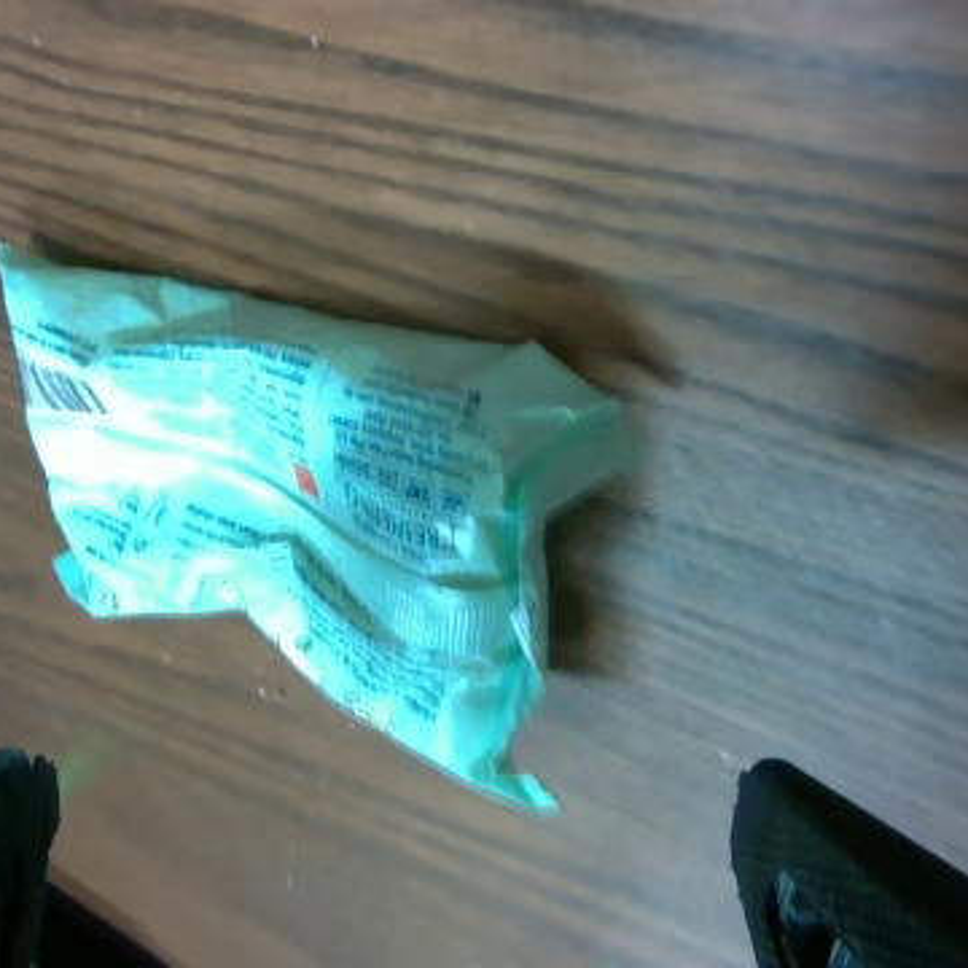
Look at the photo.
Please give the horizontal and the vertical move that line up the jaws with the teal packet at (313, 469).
0.015m to the left and 0.018m up
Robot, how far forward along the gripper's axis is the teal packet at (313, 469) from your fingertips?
0.049m
